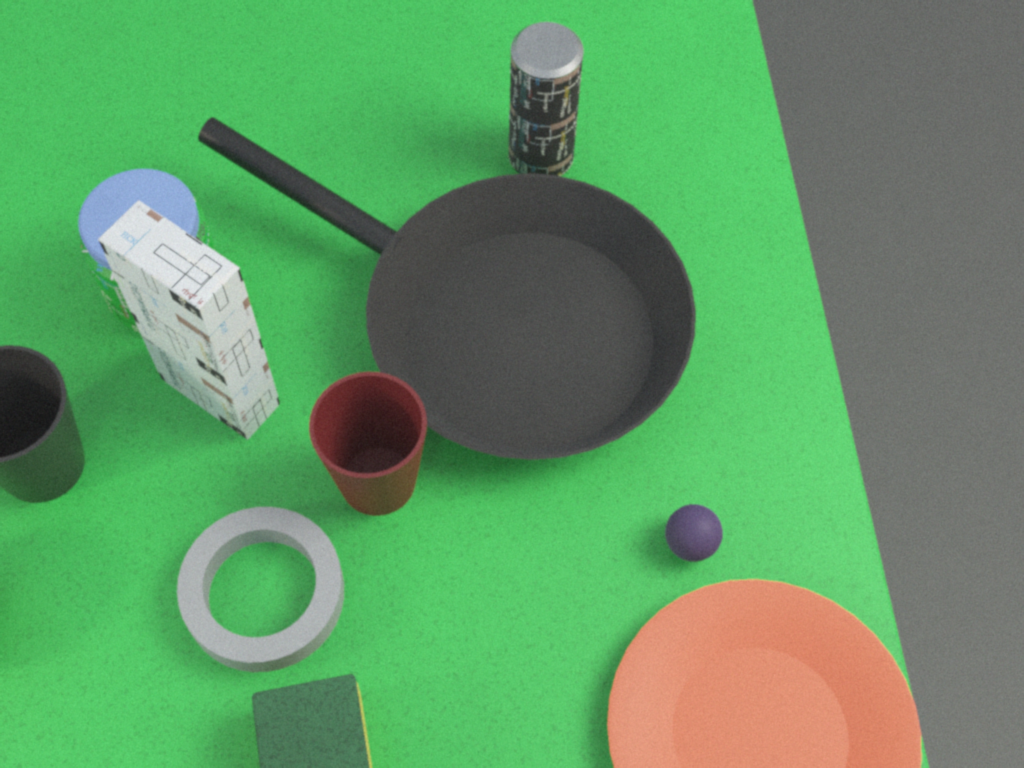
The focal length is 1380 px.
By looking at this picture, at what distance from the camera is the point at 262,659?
0.905 m

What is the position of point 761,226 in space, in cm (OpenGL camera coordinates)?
(19.7, 12.5, -109.5)

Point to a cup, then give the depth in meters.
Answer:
(370, 439), 0.987 meters

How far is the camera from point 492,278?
106.4 cm

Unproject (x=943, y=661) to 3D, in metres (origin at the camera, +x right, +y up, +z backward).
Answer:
(0.522, -0.336, -1.673)

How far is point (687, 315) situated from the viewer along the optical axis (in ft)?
3.312

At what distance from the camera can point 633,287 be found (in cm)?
106.2

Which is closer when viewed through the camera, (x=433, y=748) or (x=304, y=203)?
(x=433, y=748)

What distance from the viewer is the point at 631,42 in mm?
1179

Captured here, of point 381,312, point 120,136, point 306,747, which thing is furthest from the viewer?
point 120,136

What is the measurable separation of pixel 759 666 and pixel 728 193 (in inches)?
15.24

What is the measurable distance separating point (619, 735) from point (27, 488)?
43.2 centimetres

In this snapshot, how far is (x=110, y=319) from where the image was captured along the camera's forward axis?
1.047 metres

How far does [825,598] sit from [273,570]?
37.8 centimetres

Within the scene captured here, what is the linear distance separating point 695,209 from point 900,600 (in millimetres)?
802

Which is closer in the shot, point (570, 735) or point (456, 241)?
point (570, 735)

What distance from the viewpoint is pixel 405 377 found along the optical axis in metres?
1.008

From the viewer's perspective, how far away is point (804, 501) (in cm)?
98.8
